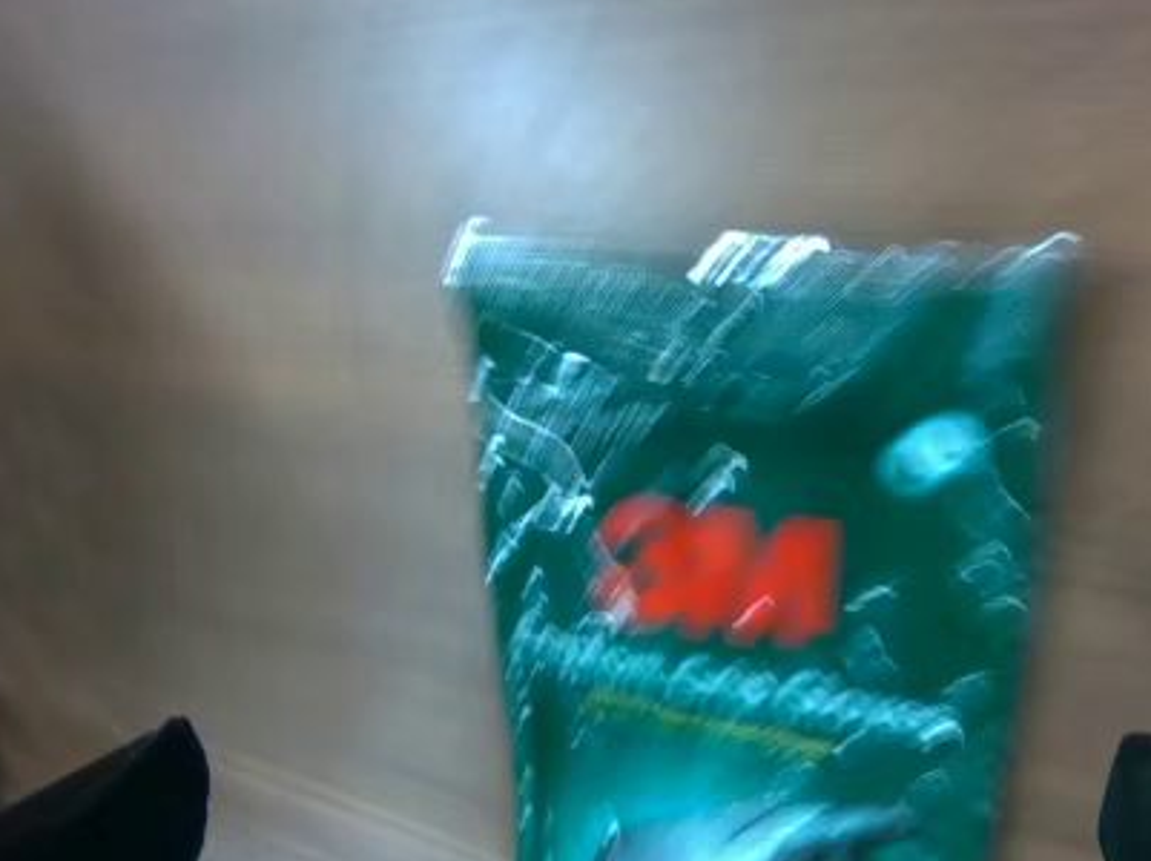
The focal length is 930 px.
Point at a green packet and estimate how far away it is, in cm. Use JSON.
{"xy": [762, 406], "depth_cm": 21.4}
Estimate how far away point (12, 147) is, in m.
0.315
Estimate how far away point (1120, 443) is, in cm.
19.7
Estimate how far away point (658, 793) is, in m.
0.245
